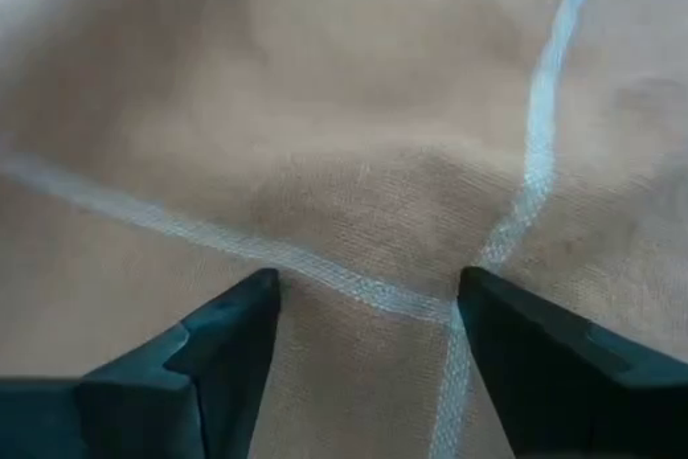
<question>my fingertips and the cloth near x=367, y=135: how far apart (centimetres)?</question>
<answer>roughly 4.2 centimetres</answer>
